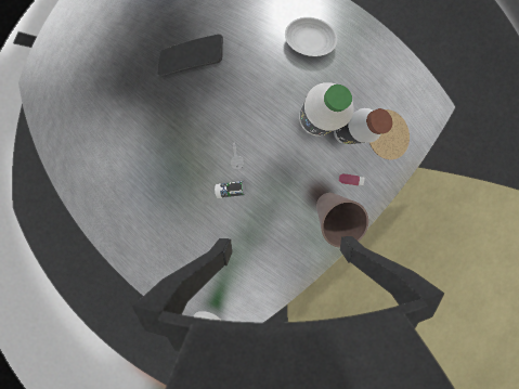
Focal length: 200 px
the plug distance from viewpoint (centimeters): 33.4
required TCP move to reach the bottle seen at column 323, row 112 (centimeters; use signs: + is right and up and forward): (4.8, 12.3, 8.9)
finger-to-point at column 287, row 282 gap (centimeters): 28.7
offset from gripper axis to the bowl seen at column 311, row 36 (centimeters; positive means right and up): (6.1, 30.9)
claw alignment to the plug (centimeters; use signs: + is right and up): (12.9, 3.0)
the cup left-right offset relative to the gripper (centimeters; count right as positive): 10.9
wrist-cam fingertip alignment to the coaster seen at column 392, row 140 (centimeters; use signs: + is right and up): (21.8, 10.9)
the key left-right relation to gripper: left
